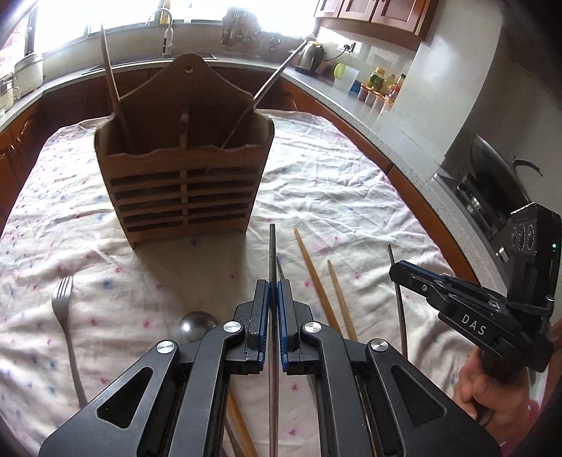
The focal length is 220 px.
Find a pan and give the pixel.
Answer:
(492,175)

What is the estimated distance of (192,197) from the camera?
0.193 meters

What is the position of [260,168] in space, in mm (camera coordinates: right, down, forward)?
(-9, -57, 194)

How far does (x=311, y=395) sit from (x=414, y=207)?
488 mm

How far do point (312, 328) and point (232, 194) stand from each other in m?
0.161

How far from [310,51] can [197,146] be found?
135.3cm

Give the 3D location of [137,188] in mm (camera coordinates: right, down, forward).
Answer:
(-113, -36, 157)

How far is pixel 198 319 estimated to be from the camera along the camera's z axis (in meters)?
0.182

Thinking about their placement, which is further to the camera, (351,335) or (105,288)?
(351,335)

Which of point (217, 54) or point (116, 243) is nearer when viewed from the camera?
point (116, 243)

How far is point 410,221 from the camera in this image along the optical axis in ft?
1.215

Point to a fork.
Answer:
[64,316]

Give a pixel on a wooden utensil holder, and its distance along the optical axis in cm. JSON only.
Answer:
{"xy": [182, 175], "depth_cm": 16.7}

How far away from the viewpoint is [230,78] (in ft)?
3.142

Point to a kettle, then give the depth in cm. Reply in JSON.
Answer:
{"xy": [313, 56], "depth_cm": 99.0}

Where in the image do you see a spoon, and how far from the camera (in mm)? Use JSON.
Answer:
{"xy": [196, 325], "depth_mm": 178}

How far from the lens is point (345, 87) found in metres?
1.008

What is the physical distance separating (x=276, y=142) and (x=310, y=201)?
182 mm

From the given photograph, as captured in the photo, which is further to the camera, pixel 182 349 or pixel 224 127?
pixel 224 127

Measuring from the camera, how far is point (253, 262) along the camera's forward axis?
0.781 feet

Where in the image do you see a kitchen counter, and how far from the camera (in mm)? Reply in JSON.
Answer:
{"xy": [368, 116], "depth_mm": 695}

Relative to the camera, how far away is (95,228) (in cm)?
20.4

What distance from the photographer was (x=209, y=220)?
8.90 inches
